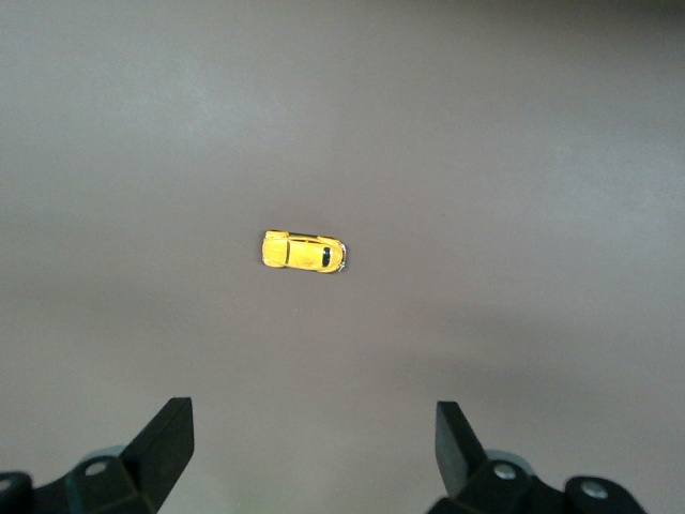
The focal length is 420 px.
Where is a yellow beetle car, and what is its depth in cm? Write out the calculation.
Pixel: (319, 254)
Edges: (262, 247), (345, 256)
Span in pixels = sqrt((345 - 262)^2 + (256 - 247)^2) = 83 px
True span ≈ 10.8 cm
Depth = focal length * true span / span in pixels = 420 * 10.8 / 83 = 54.7 cm
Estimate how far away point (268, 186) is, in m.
0.550
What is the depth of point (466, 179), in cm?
53.7
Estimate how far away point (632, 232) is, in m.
0.538
